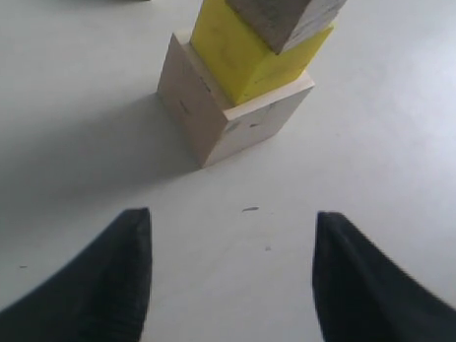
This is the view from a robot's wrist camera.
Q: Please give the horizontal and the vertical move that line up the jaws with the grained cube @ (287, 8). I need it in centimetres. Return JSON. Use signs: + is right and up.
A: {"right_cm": 2.7, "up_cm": 3.6}
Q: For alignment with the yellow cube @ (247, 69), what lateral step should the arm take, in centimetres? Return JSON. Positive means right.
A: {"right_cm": 0.7}
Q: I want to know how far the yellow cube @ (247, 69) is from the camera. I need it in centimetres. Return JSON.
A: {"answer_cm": 29.6}
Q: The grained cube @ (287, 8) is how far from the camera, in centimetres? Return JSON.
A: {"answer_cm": 25.6}
